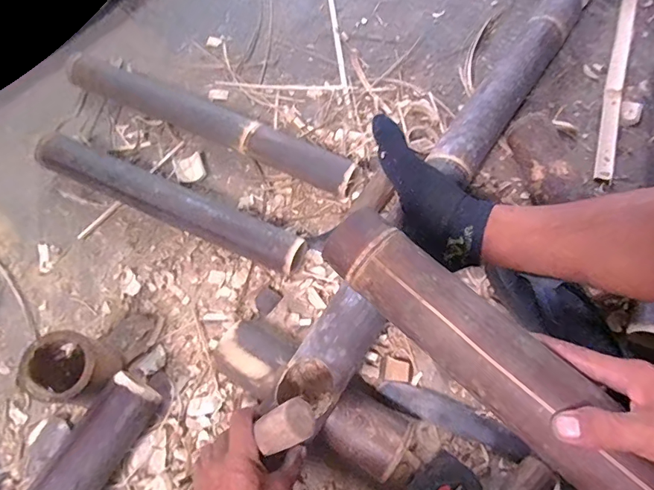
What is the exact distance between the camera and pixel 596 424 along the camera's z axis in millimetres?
287

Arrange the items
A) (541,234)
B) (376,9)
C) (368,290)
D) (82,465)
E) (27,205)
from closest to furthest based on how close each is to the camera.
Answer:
(368,290) < (541,234) < (82,465) < (27,205) < (376,9)

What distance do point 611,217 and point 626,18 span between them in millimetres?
753

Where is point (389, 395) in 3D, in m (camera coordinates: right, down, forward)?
(0.087, 0.212, 0.606)

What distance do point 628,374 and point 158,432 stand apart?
21.11 inches

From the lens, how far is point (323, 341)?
0.55m

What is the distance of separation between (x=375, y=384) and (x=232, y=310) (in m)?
0.24

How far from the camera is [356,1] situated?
974mm

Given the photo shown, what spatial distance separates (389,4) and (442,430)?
87.6 cm

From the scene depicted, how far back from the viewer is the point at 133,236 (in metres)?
0.73

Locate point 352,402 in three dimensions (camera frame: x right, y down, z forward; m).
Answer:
(0.033, 0.203, 0.558)

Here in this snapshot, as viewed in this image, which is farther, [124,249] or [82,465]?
[124,249]

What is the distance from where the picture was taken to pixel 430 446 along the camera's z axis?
1.897 ft

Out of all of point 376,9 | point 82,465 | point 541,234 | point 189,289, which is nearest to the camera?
point 541,234

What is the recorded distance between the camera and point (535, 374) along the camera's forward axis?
0.32m

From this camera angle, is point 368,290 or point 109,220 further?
point 109,220

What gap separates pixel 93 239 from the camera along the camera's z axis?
0.73 m

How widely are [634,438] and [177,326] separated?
56.9 centimetres

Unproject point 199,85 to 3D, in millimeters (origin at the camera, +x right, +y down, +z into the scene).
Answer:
(-258, -324, 877)

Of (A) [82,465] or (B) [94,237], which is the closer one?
(A) [82,465]

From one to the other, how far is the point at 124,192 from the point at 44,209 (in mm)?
173

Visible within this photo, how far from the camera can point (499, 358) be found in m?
0.33

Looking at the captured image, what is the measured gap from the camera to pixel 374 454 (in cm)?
53.9
